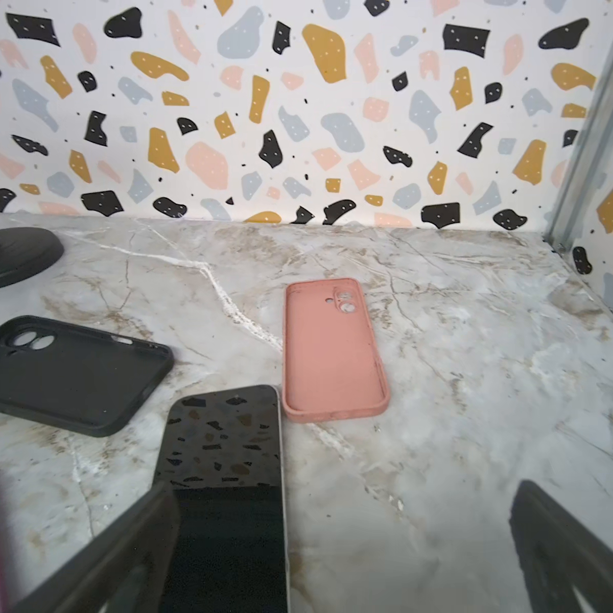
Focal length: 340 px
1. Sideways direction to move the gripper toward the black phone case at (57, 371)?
left
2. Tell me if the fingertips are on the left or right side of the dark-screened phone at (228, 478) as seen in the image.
right
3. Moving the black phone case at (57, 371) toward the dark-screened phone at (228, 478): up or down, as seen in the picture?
down
